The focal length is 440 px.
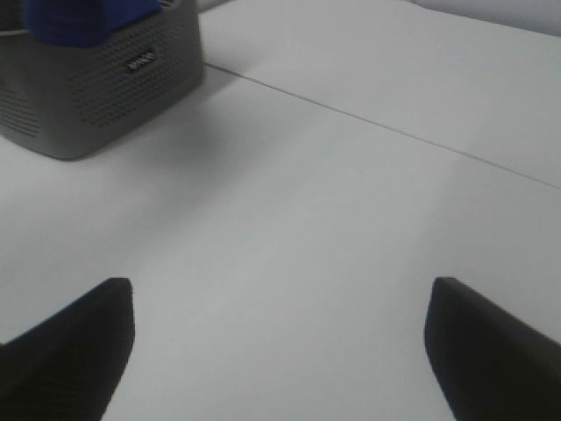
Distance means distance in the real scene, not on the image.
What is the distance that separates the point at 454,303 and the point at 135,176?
1.518ft

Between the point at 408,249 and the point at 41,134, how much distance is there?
0.422 m

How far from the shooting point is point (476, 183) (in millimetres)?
485

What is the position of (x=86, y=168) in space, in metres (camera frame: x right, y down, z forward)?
(-0.232, -0.032, 0.527)

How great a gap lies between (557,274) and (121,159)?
1.572ft

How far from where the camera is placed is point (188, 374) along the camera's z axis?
0.334m

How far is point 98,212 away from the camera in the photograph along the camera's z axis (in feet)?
1.544

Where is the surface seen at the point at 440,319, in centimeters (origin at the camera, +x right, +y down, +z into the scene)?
(4.1, 3.2, 11.2)

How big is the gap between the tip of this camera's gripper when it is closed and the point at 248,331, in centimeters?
25.2

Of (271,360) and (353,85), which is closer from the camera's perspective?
(271,360)

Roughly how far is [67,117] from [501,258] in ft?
1.560

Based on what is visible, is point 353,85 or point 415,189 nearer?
point 415,189

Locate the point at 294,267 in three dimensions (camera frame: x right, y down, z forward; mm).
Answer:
(13, 66, 405)

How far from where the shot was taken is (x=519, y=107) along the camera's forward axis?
0.605m

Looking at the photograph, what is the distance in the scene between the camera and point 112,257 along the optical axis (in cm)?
42.3

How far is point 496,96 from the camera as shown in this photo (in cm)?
62.9

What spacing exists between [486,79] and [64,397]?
71.6cm

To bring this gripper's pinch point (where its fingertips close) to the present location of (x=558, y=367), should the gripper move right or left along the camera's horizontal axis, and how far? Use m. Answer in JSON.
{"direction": "right", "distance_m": 0.048}

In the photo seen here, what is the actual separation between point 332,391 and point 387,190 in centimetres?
23.1

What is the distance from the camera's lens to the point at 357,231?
1.435 ft

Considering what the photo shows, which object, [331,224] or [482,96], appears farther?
[482,96]

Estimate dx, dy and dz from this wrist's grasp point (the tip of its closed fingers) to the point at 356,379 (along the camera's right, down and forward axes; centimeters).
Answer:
(5.6, 10.5, 20.7)

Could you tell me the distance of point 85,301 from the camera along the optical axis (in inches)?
3.94

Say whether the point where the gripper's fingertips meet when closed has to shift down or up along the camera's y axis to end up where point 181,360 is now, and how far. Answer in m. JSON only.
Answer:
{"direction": "down", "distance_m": 0.097}

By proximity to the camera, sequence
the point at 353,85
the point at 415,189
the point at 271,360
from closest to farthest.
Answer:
the point at 271,360
the point at 415,189
the point at 353,85

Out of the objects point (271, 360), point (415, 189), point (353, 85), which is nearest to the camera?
point (271, 360)

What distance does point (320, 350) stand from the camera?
1.128 feet
